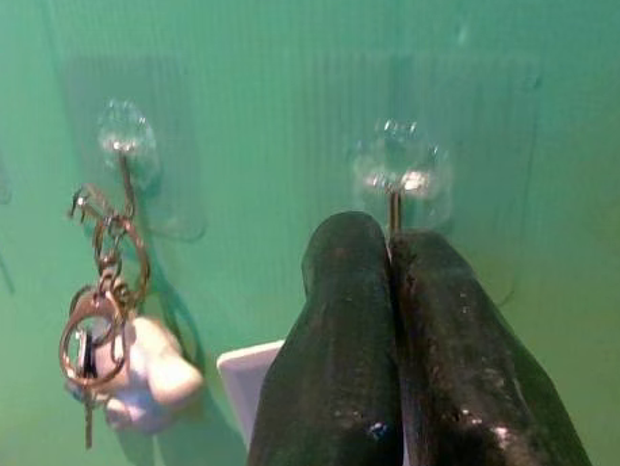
Please tell me the depth of pixel 519,351 as seen from the camera. (in cm) A rough figure will do.
6 centimetres.
What is the distance between the camera and pixel 84,71, in cm? A rough figure will do.
18 centimetres.
At which pixel can you see the hanging keys, and how far away, in cm?
113,350, 20 centimetres
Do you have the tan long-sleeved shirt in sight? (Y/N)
N.
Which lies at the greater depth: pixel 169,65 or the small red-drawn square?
I don't see any small red-drawn square in this image.
